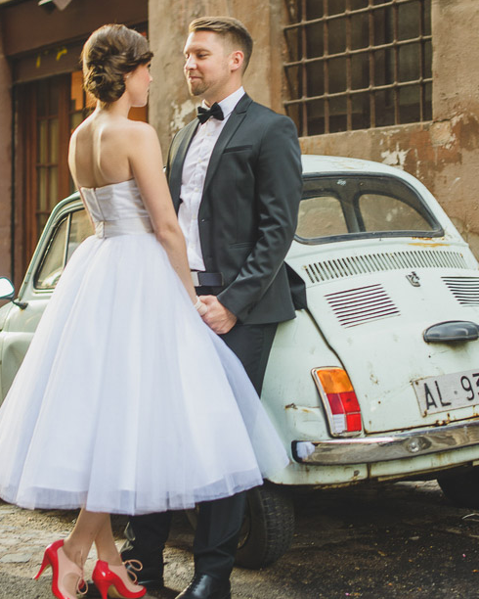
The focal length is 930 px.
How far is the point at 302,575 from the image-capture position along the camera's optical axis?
3.77 meters

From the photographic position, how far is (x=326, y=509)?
4.84 m

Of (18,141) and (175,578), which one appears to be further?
(18,141)

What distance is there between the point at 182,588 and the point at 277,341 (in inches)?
40.8

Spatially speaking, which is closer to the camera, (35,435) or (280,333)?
(35,435)

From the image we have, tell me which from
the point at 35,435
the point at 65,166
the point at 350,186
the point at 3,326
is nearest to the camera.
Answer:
the point at 35,435

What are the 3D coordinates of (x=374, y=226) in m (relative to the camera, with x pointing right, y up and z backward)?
(0.65, 0.35, -4.45)

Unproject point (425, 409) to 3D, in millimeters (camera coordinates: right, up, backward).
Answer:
(729, -431, -3635)

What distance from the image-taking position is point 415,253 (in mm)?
4311

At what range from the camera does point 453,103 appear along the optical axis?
6876 millimetres

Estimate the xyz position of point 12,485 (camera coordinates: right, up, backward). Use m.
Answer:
(-0.79, -0.65, -3.24)

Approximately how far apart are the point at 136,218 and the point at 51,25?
25.7 feet

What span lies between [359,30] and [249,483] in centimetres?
556

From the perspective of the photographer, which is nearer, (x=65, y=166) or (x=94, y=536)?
(x=94, y=536)

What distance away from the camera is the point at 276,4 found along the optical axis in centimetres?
819

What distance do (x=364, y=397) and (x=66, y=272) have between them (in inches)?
48.1

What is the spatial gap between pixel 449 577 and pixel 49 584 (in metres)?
1.60

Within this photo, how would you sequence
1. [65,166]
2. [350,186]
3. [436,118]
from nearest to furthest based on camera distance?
[350,186] < [436,118] < [65,166]

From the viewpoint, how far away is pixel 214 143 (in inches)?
140

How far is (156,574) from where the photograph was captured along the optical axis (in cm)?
362

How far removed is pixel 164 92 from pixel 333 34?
180 cm

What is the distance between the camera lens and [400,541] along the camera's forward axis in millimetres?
4203

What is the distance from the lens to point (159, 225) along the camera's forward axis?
3.26 metres
